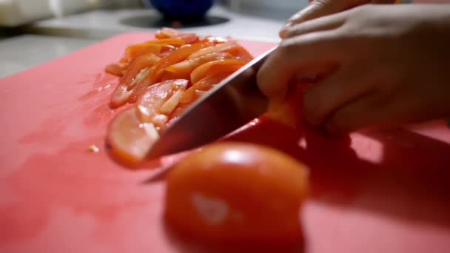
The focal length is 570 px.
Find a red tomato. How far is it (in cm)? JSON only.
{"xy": [237, 194], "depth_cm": 30.7}
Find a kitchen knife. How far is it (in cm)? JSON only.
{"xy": [215, 112], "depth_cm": 38.0}
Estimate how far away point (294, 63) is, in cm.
36.3
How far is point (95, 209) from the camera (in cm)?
33.6
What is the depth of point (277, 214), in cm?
30.7
